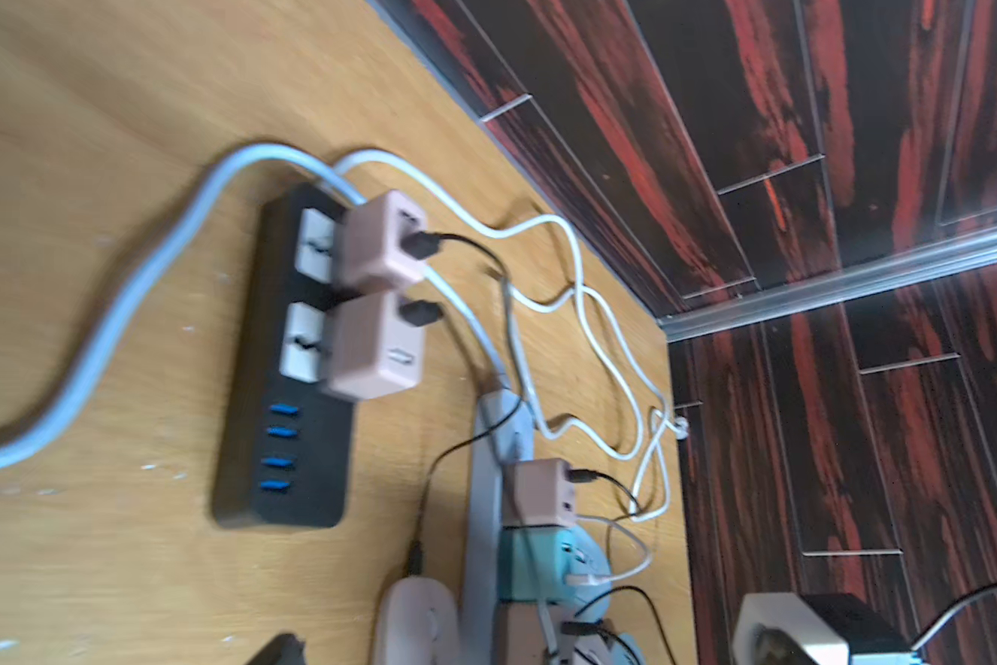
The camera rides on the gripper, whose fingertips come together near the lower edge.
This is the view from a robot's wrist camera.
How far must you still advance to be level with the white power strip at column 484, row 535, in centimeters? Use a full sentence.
Moving straight along its axis, the tool tip reaches the level of the white power strip at column 484, row 535 after 18.9 cm.
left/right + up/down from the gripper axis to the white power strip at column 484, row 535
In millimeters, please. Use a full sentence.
To line the gripper up with the white power strip at column 484, row 535 in its own frame, it should move 23 mm left and 155 mm down.
